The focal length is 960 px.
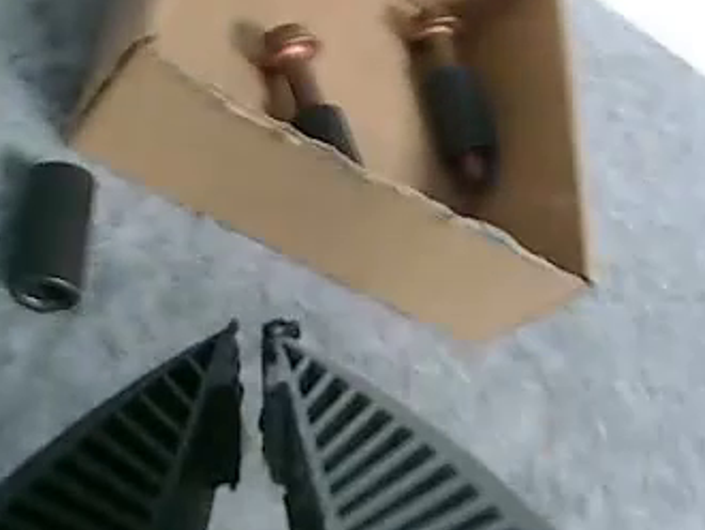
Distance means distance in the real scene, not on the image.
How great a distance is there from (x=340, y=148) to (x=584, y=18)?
10.21 inches

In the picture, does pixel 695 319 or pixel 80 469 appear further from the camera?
pixel 695 319

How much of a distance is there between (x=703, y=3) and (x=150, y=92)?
0.370 m

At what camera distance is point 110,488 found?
0.098m

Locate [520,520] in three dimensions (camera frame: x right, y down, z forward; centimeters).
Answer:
(1.5, 2.4, 9.2)

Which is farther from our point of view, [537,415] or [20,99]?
[537,415]

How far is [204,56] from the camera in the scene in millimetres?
309

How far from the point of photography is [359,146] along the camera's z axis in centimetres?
33.6

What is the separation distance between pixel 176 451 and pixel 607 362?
0.286 meters

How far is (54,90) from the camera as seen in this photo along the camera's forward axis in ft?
0.870

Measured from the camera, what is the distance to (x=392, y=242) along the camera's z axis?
0.277m

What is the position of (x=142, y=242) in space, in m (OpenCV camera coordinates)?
(-0.057, -0.006, 0.259)

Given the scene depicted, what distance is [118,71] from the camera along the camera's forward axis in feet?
0.769

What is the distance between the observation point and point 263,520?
24.1 cm

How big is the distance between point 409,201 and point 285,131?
0.041 meters

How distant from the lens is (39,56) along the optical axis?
0.268 m

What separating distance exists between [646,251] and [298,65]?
19.3 centimetres

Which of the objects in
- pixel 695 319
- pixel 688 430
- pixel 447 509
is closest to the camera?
pixel 447 509

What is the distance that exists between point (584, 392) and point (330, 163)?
149mm

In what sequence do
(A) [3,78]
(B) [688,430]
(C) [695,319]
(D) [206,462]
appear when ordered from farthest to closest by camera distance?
(C) [695,319] → (B) [688,430] → (A) [3,78] → (D) [206,462]

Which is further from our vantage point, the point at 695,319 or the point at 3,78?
the point at 695,319

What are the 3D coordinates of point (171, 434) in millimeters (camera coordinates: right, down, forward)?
(-20, 19, 108)

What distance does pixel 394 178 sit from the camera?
33.9cm
